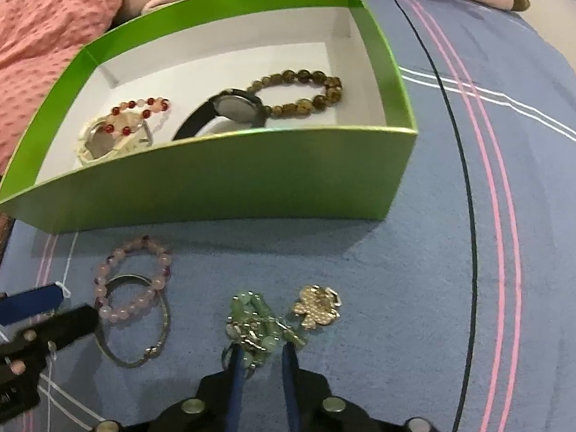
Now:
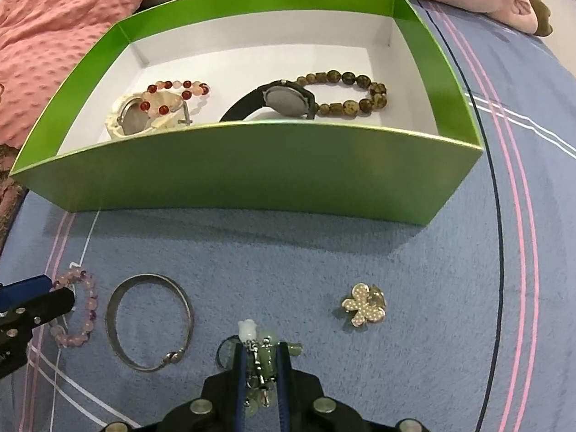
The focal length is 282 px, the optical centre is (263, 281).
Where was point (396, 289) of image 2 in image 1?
[352, 288]
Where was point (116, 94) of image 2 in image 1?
[86, 118]
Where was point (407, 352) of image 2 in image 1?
[368, 352]
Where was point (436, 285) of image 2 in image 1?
[398, 281]
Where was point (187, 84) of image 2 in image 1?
[150, 101]
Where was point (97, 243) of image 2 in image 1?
[76, 262]
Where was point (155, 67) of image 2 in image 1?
[125, 85]
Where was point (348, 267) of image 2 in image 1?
[302, 269]
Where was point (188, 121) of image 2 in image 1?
[150, 139]
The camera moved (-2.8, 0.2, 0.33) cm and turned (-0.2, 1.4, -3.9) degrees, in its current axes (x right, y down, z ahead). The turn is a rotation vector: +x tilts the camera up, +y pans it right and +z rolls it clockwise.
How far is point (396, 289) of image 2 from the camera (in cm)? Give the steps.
Same point in image 1: (352, 288)
Lens distortion: too large to triangulate
Depth by eye ≈ 13.8 cm
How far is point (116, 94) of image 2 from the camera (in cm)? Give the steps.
Same point in image 1: (86, 118)
Lens distortion: too large to triangulate
Depth by eye ≈ 21.0 cm
